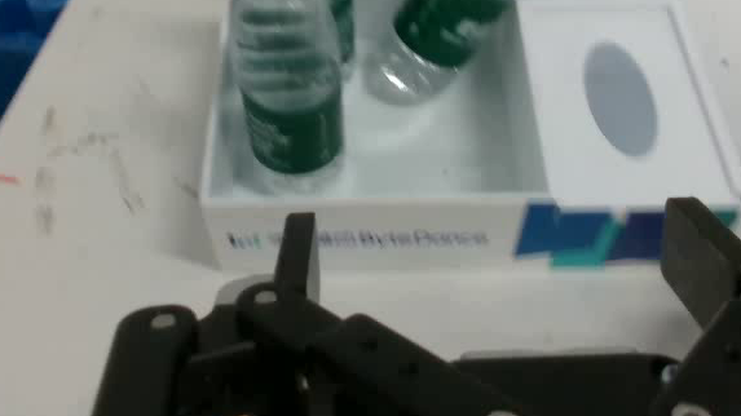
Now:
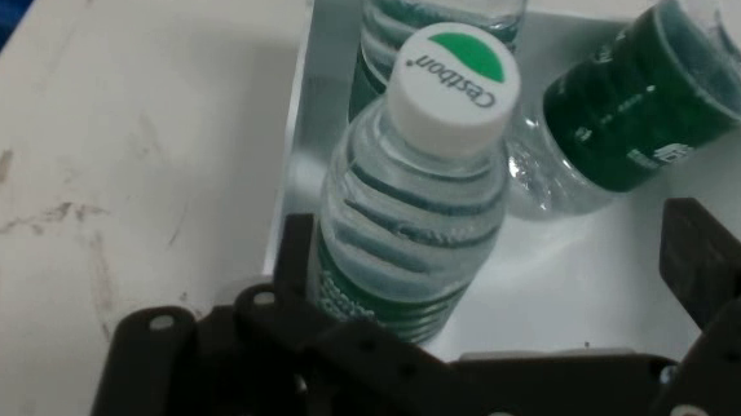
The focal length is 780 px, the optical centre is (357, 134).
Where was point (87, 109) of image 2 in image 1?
[101, 78]
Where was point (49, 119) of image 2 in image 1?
[76, 87]
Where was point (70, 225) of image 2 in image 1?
[97, 146]
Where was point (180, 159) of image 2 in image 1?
[166, 100]
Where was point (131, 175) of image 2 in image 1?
[134, 113]
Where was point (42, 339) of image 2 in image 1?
[85, 211]
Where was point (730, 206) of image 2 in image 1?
[517, 61]
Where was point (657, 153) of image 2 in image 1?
[458, 30]
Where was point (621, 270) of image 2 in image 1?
[470, 128]
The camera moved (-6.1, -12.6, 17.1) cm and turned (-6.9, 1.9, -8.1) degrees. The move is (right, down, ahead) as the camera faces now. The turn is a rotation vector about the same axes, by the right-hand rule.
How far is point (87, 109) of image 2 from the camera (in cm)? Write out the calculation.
In image 1: (101, 78)
Lens distortion: small
Corrected for the turn = (101, 78) rotated by (6.9, -1.9, 8.1) degrees = (84, -57)
Shift in y = -57 − 109 = -166 px
Pixels from centre = -57 − 134 = -191 px
Depth = (focal length × move down − pixels from centre × move ahead) / shift = (780 × (-12.6) − (-191) × 17.1) / (-166) = (-9828 − (-3266.1)) / (-166) = -6561.9 / (-166) = 39.5 cm
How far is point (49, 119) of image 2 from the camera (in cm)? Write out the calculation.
In image 1: (76, 87)
Lens distortion: small
Corrected for the turn = (76, 87) rotated by (6.9, -1.9, 8.1) degrees = (58, -52)
Shift in y = -52 − 119 = -171 px
Pixels from centre = -52 − 134 = -186 px
Depth = (focal length × move down − pixels from centre × move ahead) / shift = (780 × (-12.6) − (-186) × 17.1) / (-171) = (-9828 − (-3180.6)) / (-171) = -6647.4 / (-171) = 38.9 cm
